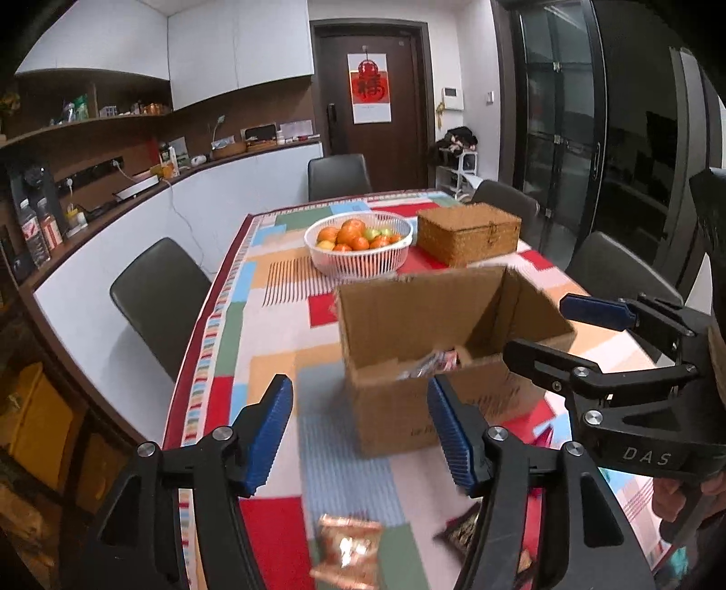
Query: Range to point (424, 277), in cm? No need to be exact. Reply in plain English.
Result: 32 cm or so.
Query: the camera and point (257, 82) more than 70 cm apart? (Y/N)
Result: Y
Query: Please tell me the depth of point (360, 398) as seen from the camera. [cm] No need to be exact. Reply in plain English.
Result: 21 cm or so.
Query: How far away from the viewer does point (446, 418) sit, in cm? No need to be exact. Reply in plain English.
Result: 9 cm from the camera.
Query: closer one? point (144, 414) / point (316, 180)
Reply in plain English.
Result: Point (144, 414) is closer to the camera.
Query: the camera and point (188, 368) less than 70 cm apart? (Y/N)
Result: Y
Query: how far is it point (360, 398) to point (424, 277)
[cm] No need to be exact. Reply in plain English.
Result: Around 17 cm.
